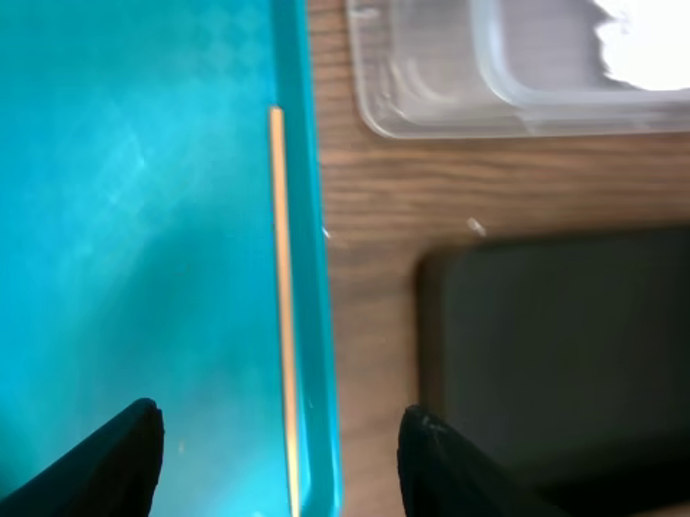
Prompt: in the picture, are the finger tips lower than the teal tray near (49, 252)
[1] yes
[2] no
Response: 1

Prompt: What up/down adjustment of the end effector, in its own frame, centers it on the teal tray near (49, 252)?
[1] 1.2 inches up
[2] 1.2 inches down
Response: 2

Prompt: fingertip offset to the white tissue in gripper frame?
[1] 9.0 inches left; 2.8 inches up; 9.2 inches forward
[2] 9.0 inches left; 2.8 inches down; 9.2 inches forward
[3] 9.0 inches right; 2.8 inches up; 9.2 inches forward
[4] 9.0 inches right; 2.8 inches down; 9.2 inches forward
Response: 3

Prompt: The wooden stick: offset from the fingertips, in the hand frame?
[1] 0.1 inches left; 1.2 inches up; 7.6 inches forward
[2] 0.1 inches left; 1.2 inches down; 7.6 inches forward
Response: 1

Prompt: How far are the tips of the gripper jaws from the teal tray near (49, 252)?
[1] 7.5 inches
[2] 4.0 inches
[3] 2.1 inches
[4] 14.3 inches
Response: 1

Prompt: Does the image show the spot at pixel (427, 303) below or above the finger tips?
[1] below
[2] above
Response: 2

